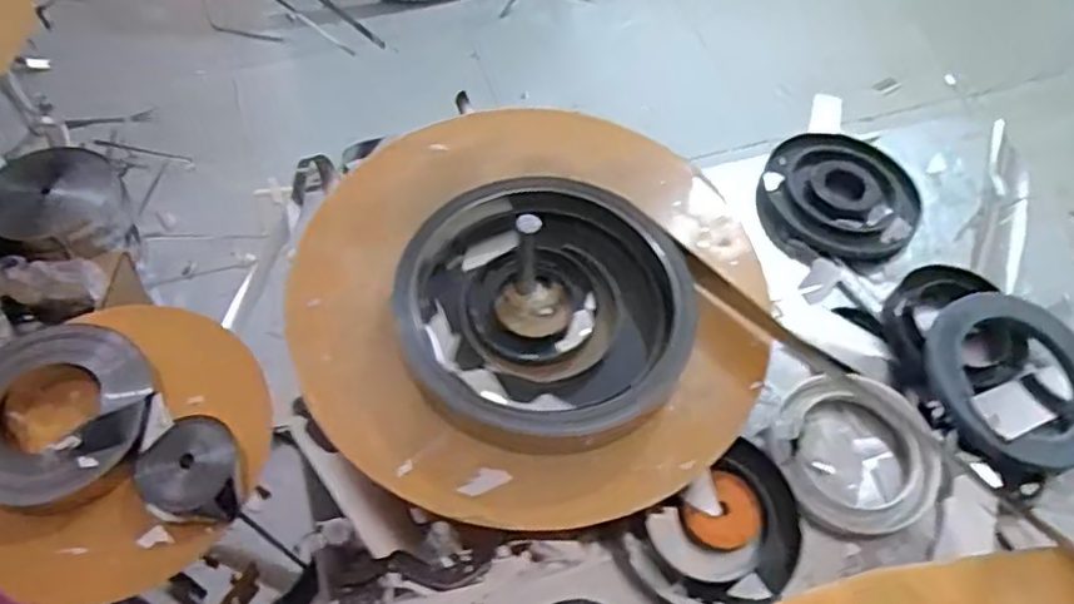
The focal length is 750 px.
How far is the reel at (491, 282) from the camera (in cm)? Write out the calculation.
Edges: (392, 314), (696, 314)
Physical size ~ 24.0 cm
Size in the image = 696 - 392 = 304 px
Depth = focal length * physical size / size in the image = 750 * 24.0 / 304 = 59.2 cm
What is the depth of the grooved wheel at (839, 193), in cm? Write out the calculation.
Edges: (756, 203), (922, 203)
Physical size ~ 16.5 cm
Size in the image = 922 - 756 = 166 px
Depth = focal length * physical size / size in the image = 750 * 16.5 / 166 = 74.5 cm
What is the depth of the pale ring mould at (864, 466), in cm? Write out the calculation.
Edges: (771, 456), (941, 457)
Physical size ~ 13.8 cm
Size in the image = sqrt((941 - 771)**2 + (457 - 456)**2) = 170 px
Depth = focal length * physical size / size in the image = 750 * 13.8 / 170 = 60.9 cm
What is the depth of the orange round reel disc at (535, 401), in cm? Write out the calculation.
Edges: (284, 305), (771, 305)
Physical size ~ 40.2 cm
Size in the image = 771 - 284 = 487 px
Depth = focal length * physical size / size in the image = 750 * 40.2 / 487 = 61.9 cm
